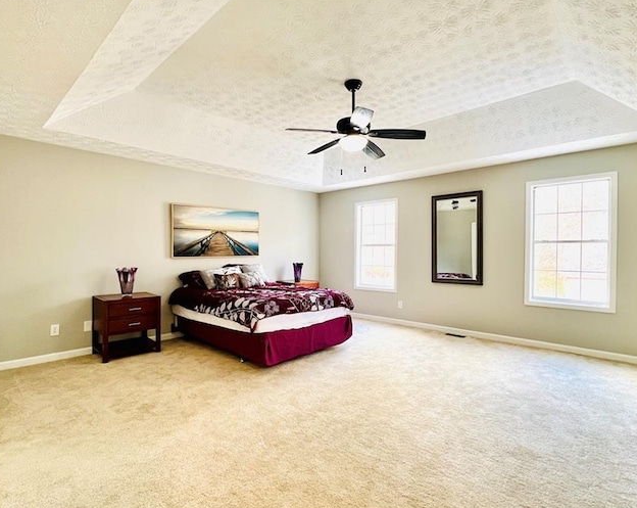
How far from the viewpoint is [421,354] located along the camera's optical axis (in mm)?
4258

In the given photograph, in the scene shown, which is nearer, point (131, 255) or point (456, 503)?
point (456, 503)

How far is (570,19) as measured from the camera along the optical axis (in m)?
2.51

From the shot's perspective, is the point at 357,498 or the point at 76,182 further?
the point at 76,182

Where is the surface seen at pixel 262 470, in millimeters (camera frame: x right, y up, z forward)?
(-317, -1233, 2006)

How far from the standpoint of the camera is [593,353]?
416 cm

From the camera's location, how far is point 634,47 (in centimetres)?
245

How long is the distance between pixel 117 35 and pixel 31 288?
10.1 feet

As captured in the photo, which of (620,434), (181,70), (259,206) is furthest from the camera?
(259,206)

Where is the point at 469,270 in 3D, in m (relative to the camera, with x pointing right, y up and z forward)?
(2.21, -0.24, 5.17)

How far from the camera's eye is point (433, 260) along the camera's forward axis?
18.2ft

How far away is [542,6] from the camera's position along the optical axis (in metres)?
2.46

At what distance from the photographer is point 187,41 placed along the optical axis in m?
2.82

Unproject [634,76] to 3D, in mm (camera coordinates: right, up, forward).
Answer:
(2507, 1410, 2803)

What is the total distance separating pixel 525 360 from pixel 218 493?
3621mm

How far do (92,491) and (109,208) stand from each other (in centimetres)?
345

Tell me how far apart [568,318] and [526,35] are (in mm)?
3300

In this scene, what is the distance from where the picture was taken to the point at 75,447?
7.26ft

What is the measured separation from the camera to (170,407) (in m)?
2.79

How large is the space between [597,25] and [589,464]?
9.40 ft

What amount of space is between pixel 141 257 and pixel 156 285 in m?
0.45

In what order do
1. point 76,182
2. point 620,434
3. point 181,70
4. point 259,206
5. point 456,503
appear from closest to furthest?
point 456,503
point 620,434
point 181,70
point 76,182
point 259,206

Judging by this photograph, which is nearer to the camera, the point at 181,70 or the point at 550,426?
the point at 550,426
